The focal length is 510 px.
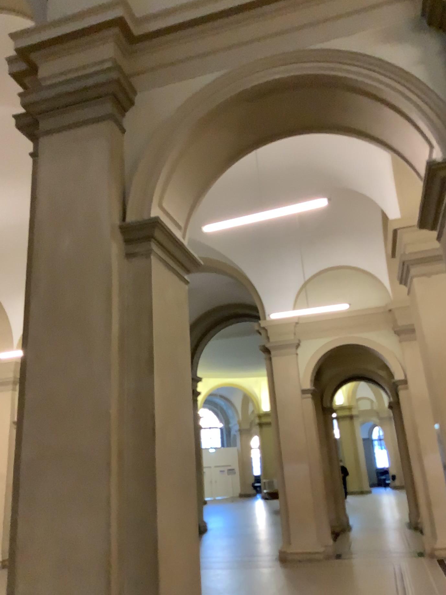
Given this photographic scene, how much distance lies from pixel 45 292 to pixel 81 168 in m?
0.84

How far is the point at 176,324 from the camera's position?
3.29 meters

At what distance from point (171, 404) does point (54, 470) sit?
73cm

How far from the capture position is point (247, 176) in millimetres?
4078

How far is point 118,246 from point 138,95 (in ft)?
3.83

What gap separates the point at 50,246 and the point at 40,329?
53cm

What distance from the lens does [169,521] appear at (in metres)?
2.84

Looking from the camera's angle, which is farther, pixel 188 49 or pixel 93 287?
pixel 188 49

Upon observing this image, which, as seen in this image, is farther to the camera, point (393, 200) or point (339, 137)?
point (339, 137)

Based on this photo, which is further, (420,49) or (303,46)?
(303,46)

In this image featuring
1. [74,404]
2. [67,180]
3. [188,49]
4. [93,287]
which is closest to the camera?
[74,404]

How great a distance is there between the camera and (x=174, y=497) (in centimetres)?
294

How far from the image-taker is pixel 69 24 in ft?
11.5

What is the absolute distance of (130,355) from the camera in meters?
3.01

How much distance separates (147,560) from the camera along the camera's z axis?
2.60m

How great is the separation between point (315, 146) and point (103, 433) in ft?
8.38

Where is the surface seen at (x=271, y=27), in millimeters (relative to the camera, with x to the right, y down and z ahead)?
(326, -1808, 3396)

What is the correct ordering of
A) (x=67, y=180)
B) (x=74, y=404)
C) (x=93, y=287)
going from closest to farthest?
(x=74, y=404)
(x=93, y=287)
(x=67, y=180)

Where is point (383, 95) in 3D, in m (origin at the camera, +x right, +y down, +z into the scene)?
(0.96, -1.21, 3.04)

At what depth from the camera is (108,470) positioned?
8.79 ft

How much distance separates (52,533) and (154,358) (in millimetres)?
1061

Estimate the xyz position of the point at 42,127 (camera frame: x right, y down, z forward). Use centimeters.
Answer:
(-124, -117, 348)

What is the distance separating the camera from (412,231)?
3.46 metres
